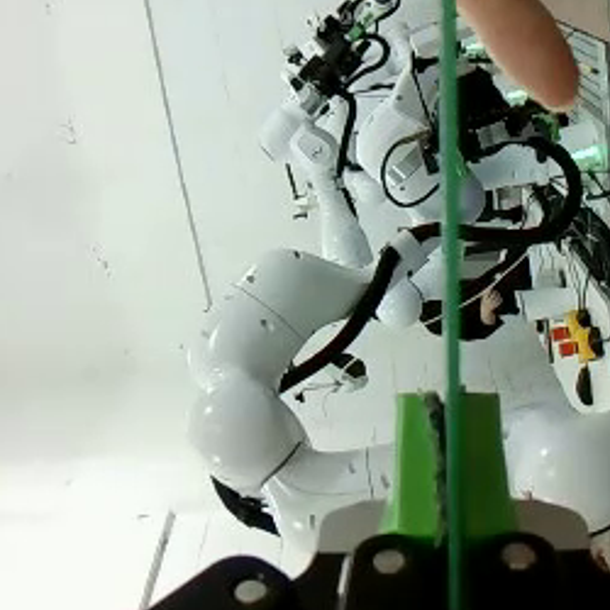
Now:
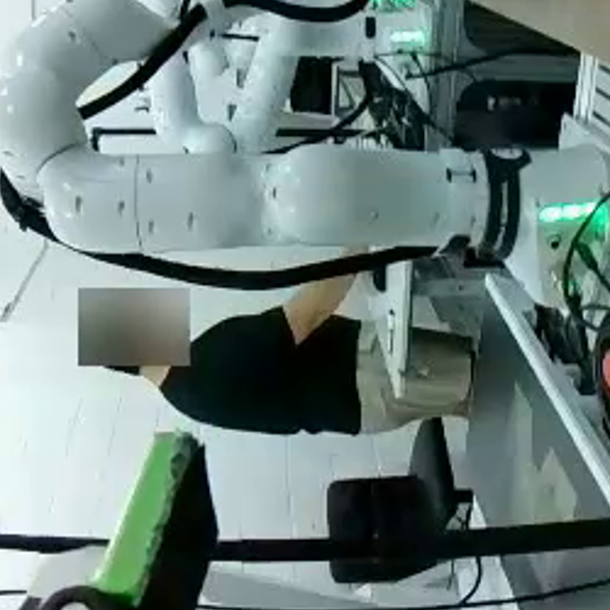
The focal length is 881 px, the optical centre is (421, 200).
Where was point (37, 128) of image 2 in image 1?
[251, 440]
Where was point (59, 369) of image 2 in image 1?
hidden
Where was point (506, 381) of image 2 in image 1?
out of view
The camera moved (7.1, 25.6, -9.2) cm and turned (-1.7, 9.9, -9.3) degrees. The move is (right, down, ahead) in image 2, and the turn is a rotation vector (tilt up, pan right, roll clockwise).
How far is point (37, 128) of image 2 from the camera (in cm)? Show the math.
Match in image 1: (251, 440)
Lens distortion: too large to triangulate
Estimated depth ~ 91.3 cm
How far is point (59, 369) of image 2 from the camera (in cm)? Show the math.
Match in image 1: hidden, so can't triangulate
Estimated depth ~ 413.7 cm
